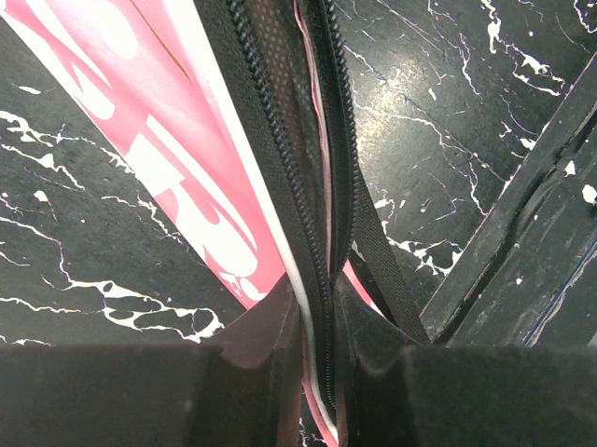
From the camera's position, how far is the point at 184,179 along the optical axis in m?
0.25

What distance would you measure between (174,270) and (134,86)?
0.373 feet

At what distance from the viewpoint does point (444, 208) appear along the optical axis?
0.947ft

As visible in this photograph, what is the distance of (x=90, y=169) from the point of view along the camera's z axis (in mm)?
246

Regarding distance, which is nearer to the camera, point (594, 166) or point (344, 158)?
point (344, 158)

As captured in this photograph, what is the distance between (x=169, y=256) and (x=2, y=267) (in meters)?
0.09

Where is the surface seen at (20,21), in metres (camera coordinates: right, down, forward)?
(-0.149, -0.109, 0.226)

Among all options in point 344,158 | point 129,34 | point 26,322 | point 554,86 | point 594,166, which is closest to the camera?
point 344,158

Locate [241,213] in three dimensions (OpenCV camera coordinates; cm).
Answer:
(-3.5, -0.6, 25.4)

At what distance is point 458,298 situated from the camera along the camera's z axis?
0.31 m

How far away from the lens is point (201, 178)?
250mm

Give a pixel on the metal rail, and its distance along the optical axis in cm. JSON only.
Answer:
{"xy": [569, 186], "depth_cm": 30.7}

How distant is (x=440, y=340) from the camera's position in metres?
0.31

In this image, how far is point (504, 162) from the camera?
0.29 metres

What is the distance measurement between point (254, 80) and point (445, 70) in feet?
0.75

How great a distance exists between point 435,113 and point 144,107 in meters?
0.19

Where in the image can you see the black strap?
[383,262]

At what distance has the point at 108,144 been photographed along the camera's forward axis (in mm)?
245

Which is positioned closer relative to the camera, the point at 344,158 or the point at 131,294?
the point at 344,158
